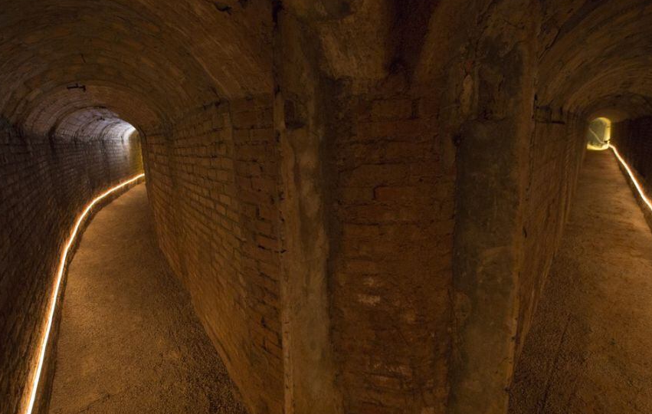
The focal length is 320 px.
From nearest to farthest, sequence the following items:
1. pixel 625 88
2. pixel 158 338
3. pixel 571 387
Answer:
pixel 571 387, pixel 158 338, pixel 625 88

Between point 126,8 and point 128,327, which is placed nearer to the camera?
point 126,8

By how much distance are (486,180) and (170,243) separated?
226 inches

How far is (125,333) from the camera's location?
4596 millimetres

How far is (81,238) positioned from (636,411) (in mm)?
10724

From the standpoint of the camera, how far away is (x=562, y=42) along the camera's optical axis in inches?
88.5

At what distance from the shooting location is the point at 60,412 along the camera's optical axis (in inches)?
134

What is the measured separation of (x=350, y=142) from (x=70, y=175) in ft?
31.4

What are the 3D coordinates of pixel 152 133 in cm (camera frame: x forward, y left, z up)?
(649, 328, 139)

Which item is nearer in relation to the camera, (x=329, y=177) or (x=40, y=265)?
(x=329, y=177)

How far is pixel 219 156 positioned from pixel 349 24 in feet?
6.35

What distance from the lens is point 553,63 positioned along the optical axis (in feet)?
8.27

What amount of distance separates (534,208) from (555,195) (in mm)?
2480

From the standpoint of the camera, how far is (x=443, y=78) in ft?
6.20

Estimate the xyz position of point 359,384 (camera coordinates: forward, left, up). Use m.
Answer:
(2.34, -0.26, -1.31)

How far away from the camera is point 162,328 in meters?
4.64

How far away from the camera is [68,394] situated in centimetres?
364

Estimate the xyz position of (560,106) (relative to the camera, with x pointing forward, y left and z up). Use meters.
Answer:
(4.10, -3.11, 1.33)

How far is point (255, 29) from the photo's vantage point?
199 cm

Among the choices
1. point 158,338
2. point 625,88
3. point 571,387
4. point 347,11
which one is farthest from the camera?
point 625,88

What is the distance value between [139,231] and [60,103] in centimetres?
359

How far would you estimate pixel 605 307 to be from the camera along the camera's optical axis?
459 centimetres

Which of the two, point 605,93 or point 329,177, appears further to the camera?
point 605,93
